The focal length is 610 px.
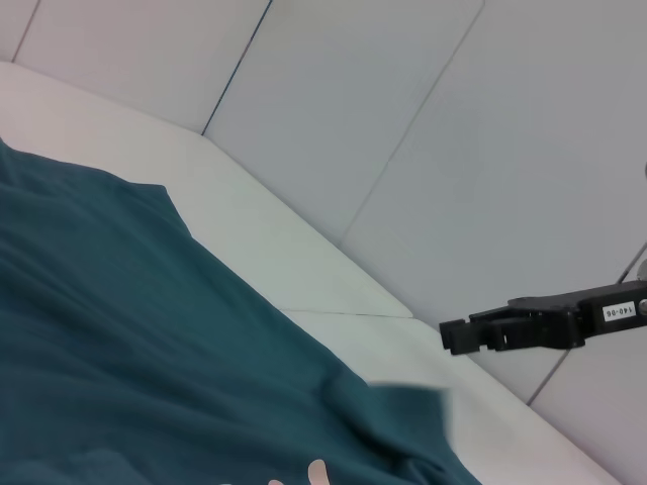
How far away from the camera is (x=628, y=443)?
75.3 cm

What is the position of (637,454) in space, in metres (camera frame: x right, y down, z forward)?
(0.385, 0.250, 0.746)

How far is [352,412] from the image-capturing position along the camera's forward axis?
49.0 centimetres

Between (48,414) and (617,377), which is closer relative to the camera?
(48,414)

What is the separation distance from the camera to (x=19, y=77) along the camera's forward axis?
0.85m

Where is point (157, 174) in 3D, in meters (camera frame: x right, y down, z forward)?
(-0.212, -0.096, 0.822)

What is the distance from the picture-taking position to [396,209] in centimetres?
98.0

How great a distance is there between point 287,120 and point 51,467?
3.020ft

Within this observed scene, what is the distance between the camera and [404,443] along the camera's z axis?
18.95 inches

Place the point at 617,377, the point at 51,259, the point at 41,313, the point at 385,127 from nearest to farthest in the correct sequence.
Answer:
1. the point at 41,313
2. the point at 51,259
3. the point at 617,377
4. the point at 385,127

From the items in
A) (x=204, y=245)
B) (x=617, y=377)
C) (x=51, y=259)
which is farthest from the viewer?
(x=617, y=377)

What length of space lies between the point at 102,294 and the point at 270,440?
17.2 cm

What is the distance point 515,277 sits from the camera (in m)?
0.86

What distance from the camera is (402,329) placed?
2.679 ft

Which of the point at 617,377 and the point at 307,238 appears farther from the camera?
the point at 307,238

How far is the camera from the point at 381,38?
3.346 feet

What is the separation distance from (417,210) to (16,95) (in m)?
0.58

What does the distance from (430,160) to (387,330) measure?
1.021 feet

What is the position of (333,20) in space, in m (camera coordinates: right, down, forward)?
(0.028, -0.393, 1.075)

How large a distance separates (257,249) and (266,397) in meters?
0.34

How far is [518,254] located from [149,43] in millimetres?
679

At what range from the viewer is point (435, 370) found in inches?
29.11

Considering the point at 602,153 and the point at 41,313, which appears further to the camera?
the point at 602,153
